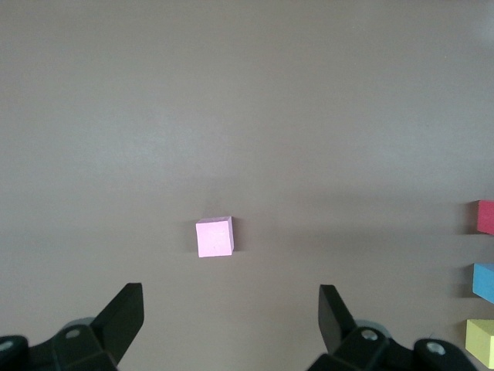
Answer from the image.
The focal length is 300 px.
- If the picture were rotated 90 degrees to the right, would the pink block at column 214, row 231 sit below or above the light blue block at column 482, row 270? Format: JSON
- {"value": "above"}
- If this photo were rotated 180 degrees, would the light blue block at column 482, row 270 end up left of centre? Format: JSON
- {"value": "yes"}
